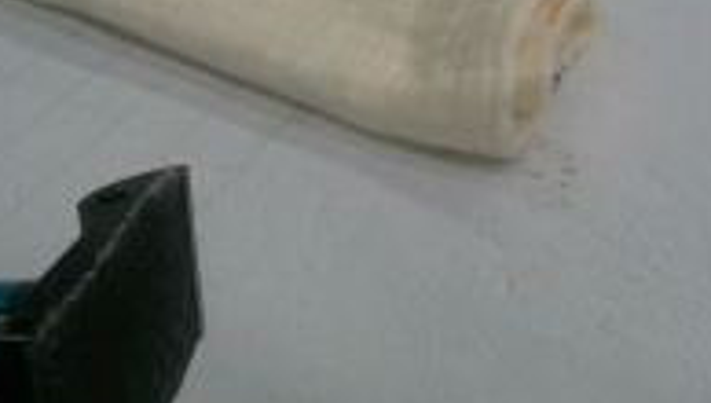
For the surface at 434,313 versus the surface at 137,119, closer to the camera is the surface at 434,313.
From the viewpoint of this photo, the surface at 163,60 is 23.0 cm away.
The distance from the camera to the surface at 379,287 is 17.5 cm.
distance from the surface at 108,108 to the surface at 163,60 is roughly 2.3 cm
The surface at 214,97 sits 21.9 cm from the camera.
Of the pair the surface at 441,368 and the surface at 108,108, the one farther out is the surface at 108,108.
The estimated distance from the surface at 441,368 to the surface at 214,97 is 10.1 cm.
